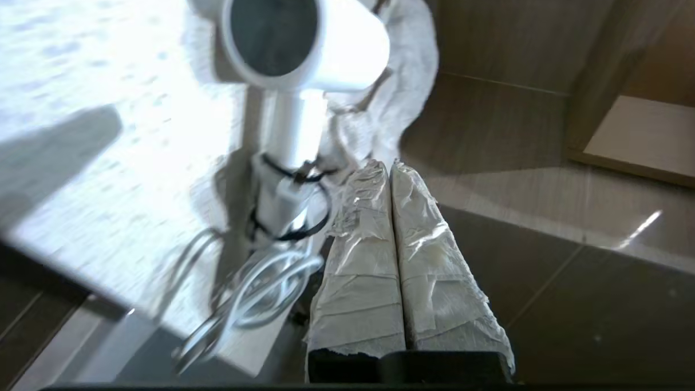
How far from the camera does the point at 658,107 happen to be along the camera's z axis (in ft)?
1.73

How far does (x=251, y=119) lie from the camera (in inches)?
9.84

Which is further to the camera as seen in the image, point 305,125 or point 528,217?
point 528,217

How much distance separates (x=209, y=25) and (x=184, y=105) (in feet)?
0.14

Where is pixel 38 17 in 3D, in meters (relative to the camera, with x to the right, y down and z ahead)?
(-0.107, -0.062, 0.130)

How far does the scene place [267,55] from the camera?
7.89 inches

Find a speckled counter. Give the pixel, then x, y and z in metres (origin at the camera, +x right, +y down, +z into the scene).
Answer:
(74,103), at (-0.108, -0.036, 0.148)

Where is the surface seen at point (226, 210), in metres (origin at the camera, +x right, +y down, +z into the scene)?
(-0.084, 0.011, 0.259)

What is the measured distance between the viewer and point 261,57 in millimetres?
199

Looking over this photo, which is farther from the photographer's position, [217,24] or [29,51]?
[217,24]

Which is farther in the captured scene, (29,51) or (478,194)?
(478,194)

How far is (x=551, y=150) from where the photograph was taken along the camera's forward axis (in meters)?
0.51

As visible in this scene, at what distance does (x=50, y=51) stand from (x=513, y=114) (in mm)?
561

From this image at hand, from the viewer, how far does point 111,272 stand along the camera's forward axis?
0.19 m

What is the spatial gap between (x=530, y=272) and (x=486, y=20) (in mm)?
376

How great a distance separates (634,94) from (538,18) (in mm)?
189

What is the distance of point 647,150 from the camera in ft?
1.58

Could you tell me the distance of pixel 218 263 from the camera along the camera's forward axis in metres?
0.27
